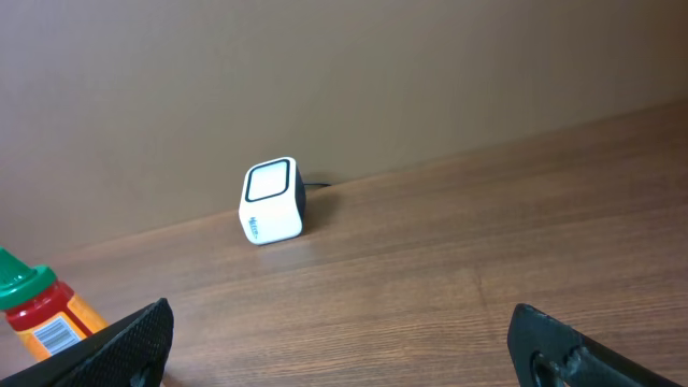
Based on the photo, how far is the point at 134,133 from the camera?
63.1 centimetres

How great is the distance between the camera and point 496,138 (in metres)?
0.592

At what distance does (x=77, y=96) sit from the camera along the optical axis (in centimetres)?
60.5

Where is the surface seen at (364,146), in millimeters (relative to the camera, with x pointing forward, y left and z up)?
(614, -43, 80)

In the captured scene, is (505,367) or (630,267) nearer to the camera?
(505,367)

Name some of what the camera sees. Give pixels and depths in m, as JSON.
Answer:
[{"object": "bottle", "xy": [38, 312], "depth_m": 0.274}]

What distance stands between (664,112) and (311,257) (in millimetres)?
573

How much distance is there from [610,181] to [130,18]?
716mm

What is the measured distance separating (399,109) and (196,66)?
1.121 feet

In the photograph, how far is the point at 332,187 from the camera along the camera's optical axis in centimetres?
63.9

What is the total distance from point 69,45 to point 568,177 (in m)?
0.782

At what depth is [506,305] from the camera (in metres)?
0.305

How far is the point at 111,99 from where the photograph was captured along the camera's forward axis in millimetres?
603

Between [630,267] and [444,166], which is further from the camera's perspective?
[444,166]

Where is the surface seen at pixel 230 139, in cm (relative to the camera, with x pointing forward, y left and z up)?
(62.4, 19.7, 9.5)

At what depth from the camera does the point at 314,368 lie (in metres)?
0.306

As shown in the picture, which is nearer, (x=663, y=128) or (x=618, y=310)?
(x=618, y=310)

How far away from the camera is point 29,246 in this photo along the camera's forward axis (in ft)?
2.533
